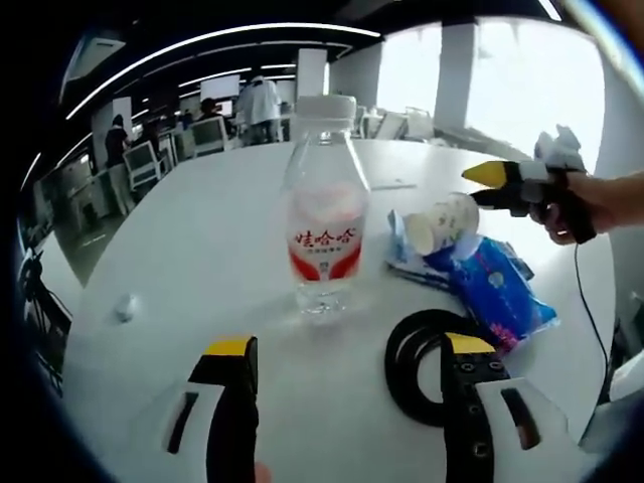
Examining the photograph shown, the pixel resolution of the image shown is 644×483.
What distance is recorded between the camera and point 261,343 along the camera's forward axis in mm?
166

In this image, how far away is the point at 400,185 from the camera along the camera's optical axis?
0.467 meters

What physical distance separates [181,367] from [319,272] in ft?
0.531

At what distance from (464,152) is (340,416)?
1.388 meters

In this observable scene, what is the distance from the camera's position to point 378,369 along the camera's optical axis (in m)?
0.154

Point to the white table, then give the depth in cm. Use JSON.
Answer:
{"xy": [192, 253], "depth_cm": 25.3}

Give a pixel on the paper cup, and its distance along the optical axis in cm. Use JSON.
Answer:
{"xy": [443, 224], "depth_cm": 21.6}

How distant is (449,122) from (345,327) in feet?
10.017

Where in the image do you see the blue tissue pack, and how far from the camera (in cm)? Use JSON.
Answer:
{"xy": [493, 292], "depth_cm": 18.5}

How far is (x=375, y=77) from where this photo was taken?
3453 mm

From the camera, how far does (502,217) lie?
391 millimetres

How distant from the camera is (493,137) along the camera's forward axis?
1.780m

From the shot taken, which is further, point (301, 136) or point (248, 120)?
point (248, 120)

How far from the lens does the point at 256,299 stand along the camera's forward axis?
0.204 metres

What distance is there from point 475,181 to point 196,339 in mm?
327

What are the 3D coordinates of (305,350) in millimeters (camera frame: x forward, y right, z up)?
(165, -31, -87)

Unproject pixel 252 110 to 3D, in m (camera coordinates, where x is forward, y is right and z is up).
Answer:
(2.009, -1.079, 1.654)

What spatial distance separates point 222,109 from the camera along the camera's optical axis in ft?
7.628

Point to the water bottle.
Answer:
(324, 206)

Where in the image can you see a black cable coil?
(420, 353)

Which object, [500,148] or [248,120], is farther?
[248,120]

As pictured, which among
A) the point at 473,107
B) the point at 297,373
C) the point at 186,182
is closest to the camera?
the point at 297,373
